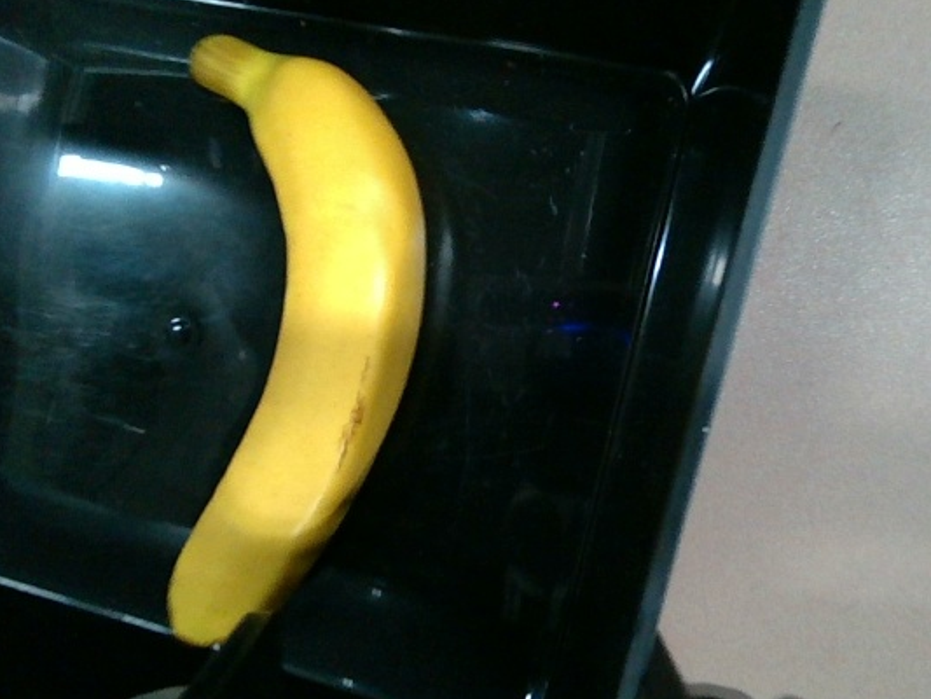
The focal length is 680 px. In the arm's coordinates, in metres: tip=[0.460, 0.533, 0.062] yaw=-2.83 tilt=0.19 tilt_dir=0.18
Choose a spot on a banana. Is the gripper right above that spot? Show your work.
Banana: pixel (332, 152)
Where the gripper would land: (488, 549)
Gap right in the image: about -0.032 m
Gap up in the image: about 0.119 m
Image right, in the arm's axes = (cos(yaw), sin(yaw)) = (cos(-2.83), sin(-2.83)) = (-0.952, -0.307)
Image up, in the arm's axes = (-sin(yaw), cos(yaw)) = (0.307, -0.952)
Move = gap right * image right + gap up * image up = -0.032 * (-0.952, -0.307) + 0.119 * (0.307, -0.952) = (0.067, -0.103) m
Goal = tip + move = (0.460, 0.533) + (0.067, -0.103) = (0.527, 0.430) m
Length of the move = sqrt(0.067^2 + (-0.103)^2) = 0.123 m
Lined up (within 0.02 m)? 0.123 >= 0.02, so no
